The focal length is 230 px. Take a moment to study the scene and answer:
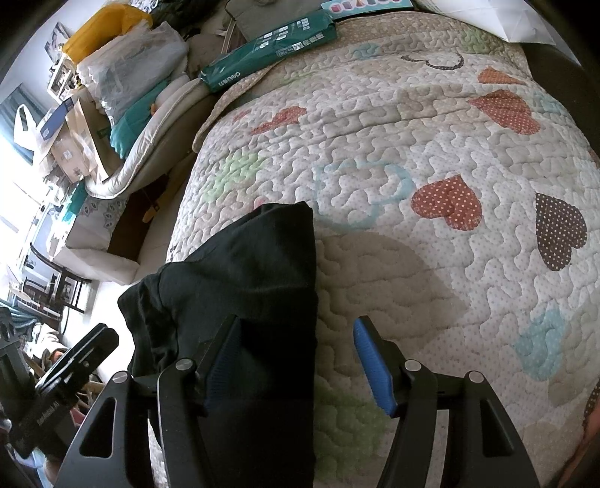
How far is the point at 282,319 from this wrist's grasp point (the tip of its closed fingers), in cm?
1.1

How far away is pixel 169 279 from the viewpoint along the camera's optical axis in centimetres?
18.3

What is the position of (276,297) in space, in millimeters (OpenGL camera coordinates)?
(-12, -23, -138)

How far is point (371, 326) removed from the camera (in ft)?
0.330

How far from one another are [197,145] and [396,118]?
445mm

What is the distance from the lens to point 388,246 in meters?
0.175

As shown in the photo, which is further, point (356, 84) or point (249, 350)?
point (356, 84)

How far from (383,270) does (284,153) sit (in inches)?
7.53

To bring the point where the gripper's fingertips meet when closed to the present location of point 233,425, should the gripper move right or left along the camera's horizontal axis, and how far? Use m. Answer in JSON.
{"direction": "left", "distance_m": 0.036}

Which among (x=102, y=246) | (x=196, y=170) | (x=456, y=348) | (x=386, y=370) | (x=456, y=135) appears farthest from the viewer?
(x=102, y=246)

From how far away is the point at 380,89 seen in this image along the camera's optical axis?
0.803 ft

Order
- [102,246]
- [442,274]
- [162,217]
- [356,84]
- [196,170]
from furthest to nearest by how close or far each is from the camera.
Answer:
[162,217], [102,246], [196,170], [356,84], [442,274]

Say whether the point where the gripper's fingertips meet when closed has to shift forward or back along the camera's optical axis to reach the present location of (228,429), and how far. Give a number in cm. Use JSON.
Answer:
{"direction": "back", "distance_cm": 3.1}

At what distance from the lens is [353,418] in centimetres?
13.0

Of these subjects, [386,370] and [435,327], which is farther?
[435,327]

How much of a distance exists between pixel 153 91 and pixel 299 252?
0.736 metres

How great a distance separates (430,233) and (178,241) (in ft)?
1.016

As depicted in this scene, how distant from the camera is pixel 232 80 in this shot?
395 millimetres

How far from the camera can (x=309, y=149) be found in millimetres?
255

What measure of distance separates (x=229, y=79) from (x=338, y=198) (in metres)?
0.438

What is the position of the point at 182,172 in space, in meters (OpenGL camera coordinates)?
(-0.648, 0.495, -1.142)

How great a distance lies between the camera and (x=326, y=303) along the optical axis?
7.01 inches

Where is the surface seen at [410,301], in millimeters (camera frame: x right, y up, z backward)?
(83, -31, -151)

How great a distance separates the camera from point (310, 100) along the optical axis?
0.968ft

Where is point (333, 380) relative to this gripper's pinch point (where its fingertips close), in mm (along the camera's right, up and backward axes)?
(26, -51, -19)

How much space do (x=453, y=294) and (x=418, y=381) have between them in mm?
105

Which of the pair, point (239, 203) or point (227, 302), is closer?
point (227, 302)
